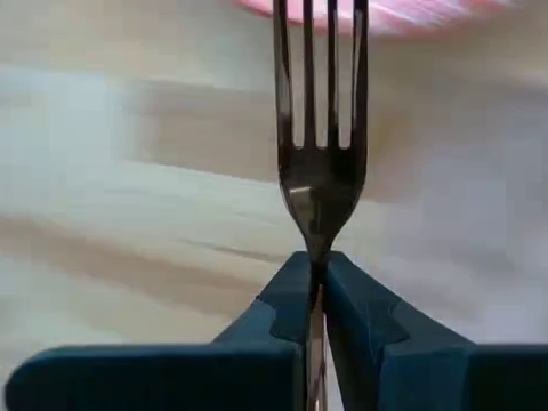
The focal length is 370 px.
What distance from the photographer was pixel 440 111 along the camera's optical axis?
0.153 m

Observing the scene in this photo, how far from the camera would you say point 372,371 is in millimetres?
63

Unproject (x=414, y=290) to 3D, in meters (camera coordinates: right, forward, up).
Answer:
(0.068, 0.175, -0.041)

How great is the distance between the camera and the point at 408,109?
0.157 metres

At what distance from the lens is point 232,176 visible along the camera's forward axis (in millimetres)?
197

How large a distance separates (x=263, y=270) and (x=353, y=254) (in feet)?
0.169

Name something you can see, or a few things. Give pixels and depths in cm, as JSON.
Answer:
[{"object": "gold fork", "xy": [321, 183], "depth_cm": 9.8}]

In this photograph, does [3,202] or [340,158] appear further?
[3,202]

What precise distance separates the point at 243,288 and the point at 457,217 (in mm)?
118

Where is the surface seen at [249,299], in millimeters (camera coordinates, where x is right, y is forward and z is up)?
(-14, 213, -54)

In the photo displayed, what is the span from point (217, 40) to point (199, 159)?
6.0 cm

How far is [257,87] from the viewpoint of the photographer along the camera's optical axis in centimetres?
18.0

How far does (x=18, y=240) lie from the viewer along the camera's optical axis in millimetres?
275

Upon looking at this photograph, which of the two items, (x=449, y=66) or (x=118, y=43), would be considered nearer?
(x=449, y=66)

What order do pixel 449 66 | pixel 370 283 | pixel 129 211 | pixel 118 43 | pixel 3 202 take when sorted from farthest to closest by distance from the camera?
pixel 3 202 → pixel 129 211 → pixel 118 43 → pixel 449 66 → pixel 370 283

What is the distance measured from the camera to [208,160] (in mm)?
200

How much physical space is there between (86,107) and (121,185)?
0.049 m

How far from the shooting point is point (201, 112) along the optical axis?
0.194 m
